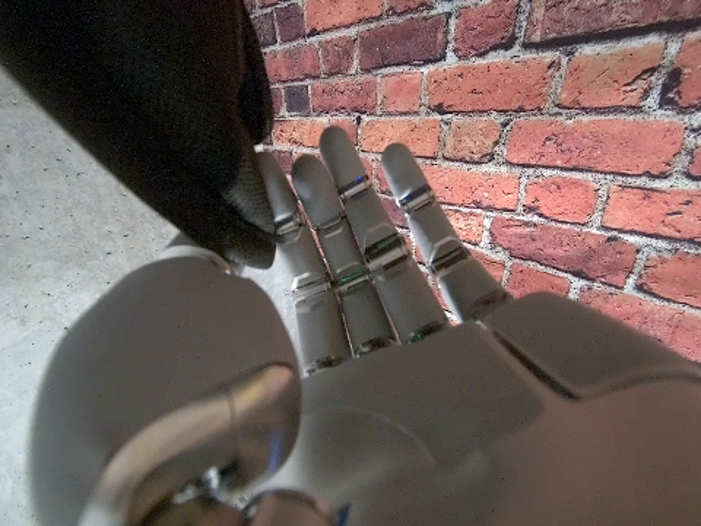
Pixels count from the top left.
Say whether the spot at pixel (13, 88) is located less than 300 millimetres from the camera that shot this.
Answer: Nope
Say whether the spot at pixel (53, 209) is located less than 1000 millimetres from the camera that shot this.
Answer: Yep
Say whether the spot at pixel (602, 262) is located less than 710 millimetres from the camera that shot this.
Answer: Yep
Say whether the spot at pixel (389, 70) is located less than 360 millimetres from the camera that shot this.
Answer: Nope
Say whether the spot at pixel (348, 66) is located less than 300 millimetres from the camera that shot this.
Answer: Nope
Say whether the spot at pixel (657, 224) is located less than 220 millimetres from the camera that shot this.
Answer: Nope
